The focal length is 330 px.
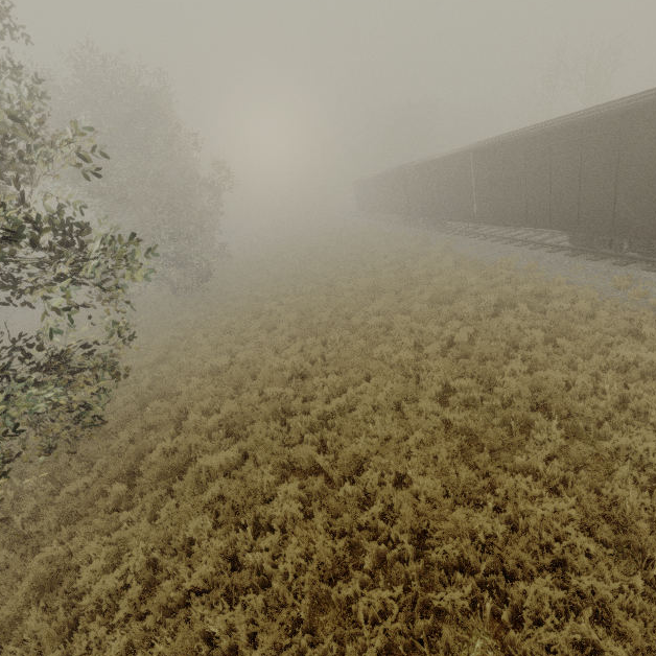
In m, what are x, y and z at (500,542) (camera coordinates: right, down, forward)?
(2.47, 3.07, 4.80)

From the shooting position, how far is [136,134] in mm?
22038

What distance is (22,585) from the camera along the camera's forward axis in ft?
18.5

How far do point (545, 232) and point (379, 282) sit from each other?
346 inches

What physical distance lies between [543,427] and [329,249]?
24926 millimetres

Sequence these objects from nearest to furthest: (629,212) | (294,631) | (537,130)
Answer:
(294,631) → (629,212) → (537,130)

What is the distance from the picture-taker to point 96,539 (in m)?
6.17

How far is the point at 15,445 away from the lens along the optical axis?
11.2 m

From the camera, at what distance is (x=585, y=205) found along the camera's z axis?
11489mm

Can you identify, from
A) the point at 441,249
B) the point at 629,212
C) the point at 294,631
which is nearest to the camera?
the point at 294,631

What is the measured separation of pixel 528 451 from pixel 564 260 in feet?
33.4

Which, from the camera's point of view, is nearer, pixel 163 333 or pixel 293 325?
pixel 293 325

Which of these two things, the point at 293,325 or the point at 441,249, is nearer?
the point at 293,325

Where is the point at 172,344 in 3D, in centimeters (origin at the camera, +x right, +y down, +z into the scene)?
(-757, 78, 1625)

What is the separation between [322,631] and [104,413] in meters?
10.3

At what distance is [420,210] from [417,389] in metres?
20.0

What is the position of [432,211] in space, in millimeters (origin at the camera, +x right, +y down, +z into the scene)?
(7181, -7998, 22965)

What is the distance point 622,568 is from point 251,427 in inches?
286

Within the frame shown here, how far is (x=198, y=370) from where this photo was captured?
12.6 m

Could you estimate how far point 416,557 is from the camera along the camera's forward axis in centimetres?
515

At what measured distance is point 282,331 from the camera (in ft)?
48.3

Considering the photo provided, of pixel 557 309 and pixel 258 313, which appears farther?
pixel 258 313

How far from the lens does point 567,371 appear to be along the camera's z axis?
7.81 meters
